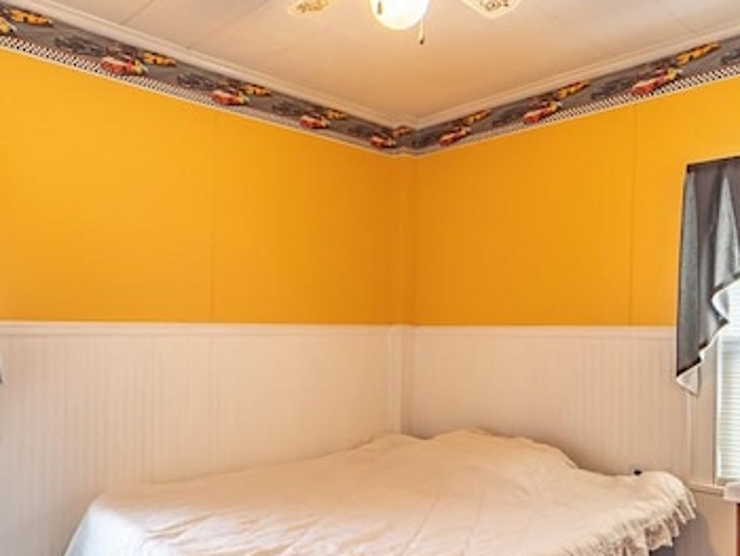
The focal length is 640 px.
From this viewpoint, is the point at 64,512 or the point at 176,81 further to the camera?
the point at 176,81

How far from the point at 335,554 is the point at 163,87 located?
91.2 inches

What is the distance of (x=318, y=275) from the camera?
12.6 feet

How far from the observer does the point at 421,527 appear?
7.78 ft

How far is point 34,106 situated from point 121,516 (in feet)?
5.77

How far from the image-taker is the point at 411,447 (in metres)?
3.60

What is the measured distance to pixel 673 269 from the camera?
10.9 ft

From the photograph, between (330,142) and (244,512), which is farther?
(330,142)

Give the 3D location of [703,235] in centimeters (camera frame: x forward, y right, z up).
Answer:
(318, 146, 16)

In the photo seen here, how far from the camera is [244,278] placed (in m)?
3.42

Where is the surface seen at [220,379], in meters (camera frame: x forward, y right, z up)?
(3.24, -0.79, -0.54)

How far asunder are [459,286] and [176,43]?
214cm

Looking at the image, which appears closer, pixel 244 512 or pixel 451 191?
pixel 244 512

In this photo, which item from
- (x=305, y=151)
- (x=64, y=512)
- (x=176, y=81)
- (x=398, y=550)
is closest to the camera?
(x=398, y=550)

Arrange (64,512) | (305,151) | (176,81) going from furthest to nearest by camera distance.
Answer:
(305,151)
(176,81)
(64,512)

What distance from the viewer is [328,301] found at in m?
3.89

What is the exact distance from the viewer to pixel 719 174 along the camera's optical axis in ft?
10.4

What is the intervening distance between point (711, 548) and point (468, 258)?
6.37 feet

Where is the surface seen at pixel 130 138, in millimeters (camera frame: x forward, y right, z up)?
(2963, -1138, 651)

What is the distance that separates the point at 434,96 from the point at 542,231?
99 cm

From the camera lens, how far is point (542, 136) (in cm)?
383

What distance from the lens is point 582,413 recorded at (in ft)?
11.6

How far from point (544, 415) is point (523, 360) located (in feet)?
1.08
